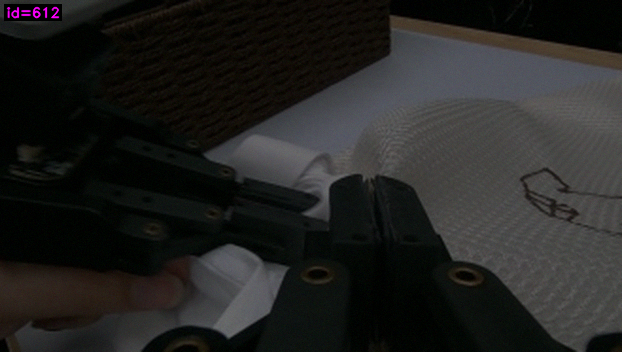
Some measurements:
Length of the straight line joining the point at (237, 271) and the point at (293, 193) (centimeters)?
5.0 centimeters

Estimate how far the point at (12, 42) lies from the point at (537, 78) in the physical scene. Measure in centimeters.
40.0 centimeters

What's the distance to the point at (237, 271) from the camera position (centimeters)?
16.6 centimeters

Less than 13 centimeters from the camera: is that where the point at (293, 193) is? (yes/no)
no

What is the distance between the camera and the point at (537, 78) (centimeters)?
38.1 centimeters

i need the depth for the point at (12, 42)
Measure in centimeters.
12.0 centimeters

